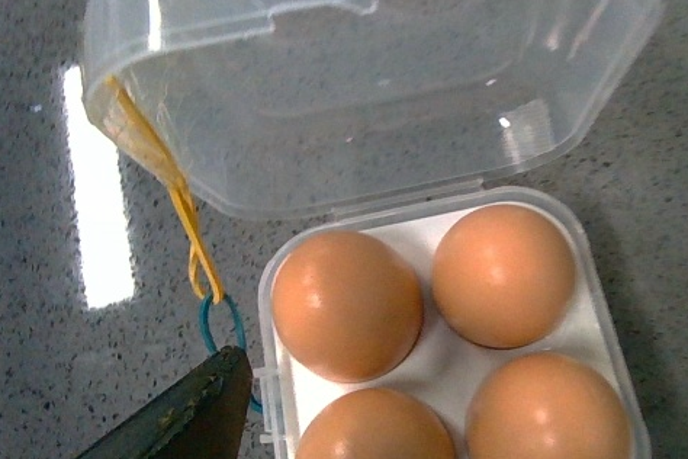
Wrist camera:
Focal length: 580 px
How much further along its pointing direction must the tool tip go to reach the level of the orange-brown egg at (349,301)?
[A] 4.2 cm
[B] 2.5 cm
A
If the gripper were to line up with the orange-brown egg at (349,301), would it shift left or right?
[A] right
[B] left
B
